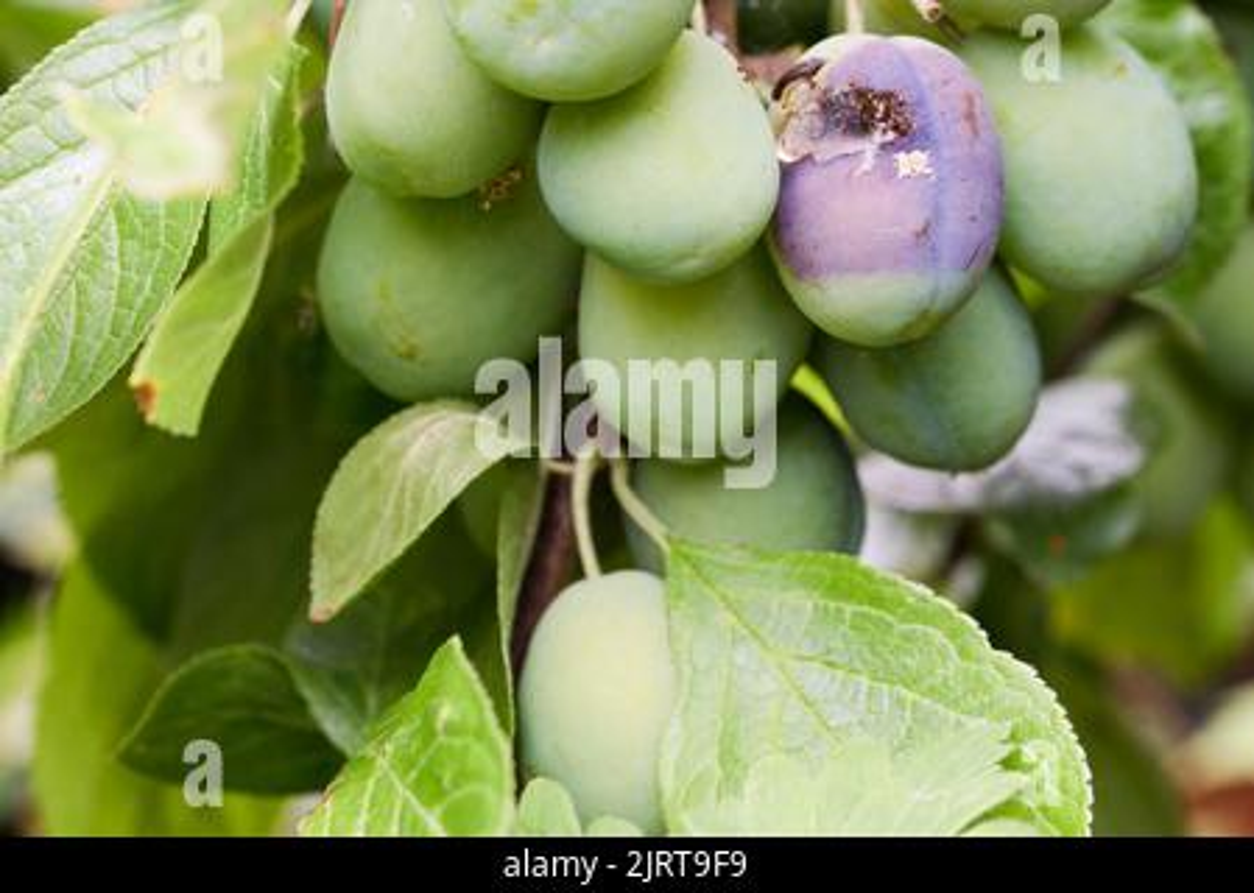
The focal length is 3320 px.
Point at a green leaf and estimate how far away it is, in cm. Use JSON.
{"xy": [847, 693], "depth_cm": 41.9}
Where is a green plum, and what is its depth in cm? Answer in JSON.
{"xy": [1087, 163], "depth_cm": 42.3}
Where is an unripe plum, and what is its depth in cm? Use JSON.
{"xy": [883, 188], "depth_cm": 39.9}
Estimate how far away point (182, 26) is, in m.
0.427
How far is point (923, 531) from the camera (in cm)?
59.8
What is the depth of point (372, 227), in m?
0.435
